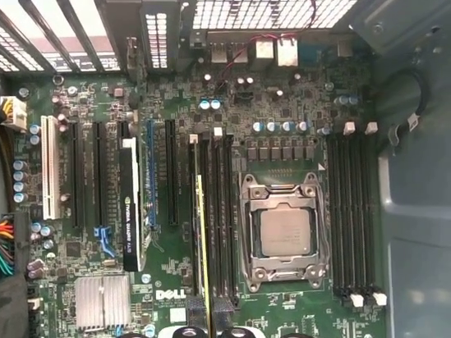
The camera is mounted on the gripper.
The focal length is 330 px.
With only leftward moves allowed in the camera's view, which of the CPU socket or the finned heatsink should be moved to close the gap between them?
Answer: The CPU socket.
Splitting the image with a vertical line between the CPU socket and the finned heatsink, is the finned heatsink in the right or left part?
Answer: Left.
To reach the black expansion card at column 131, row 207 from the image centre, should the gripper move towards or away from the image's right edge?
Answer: Away from.
